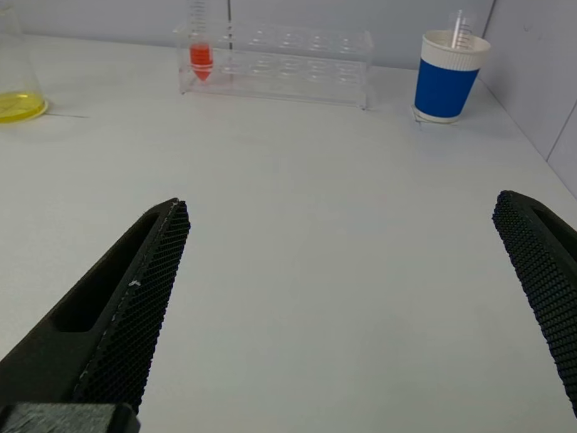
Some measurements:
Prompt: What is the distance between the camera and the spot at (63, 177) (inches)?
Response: Its depth is about 14.5 inches.

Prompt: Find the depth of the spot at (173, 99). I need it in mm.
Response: I'd estimate 509 millimeters.

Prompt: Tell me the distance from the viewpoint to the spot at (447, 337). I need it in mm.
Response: Roughly 252 millimeters.

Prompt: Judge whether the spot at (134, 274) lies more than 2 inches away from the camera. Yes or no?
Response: Yes

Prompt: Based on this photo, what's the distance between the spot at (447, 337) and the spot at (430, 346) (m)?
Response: ~0.015 meters

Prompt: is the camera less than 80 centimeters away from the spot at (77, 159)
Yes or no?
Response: Yes

